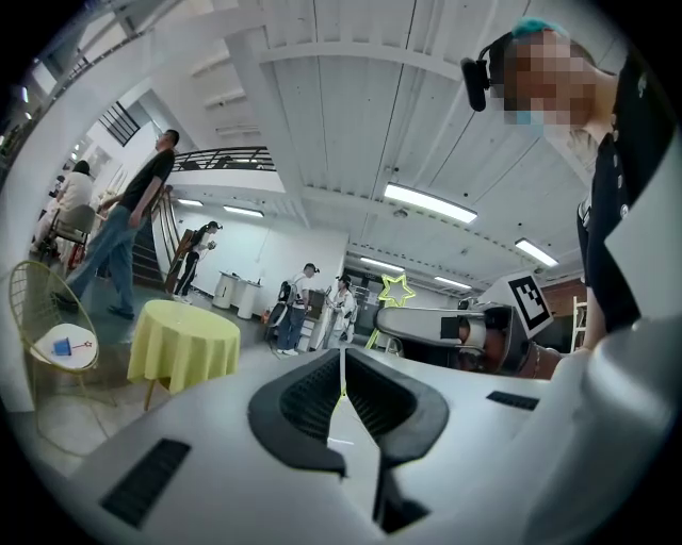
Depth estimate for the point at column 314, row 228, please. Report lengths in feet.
12.1ft
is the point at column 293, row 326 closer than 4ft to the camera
no
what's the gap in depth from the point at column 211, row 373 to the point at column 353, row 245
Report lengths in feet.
12.2ft
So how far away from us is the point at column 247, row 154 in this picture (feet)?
9.8ft
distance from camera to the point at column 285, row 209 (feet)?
11.3ft
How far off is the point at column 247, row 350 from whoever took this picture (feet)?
6.7ft
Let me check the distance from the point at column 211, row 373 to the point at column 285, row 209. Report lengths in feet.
11.4ft
